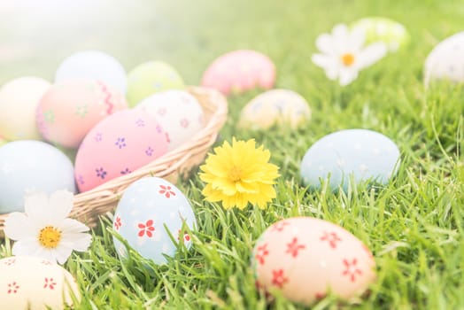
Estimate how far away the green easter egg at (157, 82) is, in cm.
57.8
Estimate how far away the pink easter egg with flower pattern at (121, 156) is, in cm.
46.2
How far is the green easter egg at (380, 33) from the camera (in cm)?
69.3
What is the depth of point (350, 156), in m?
0.444
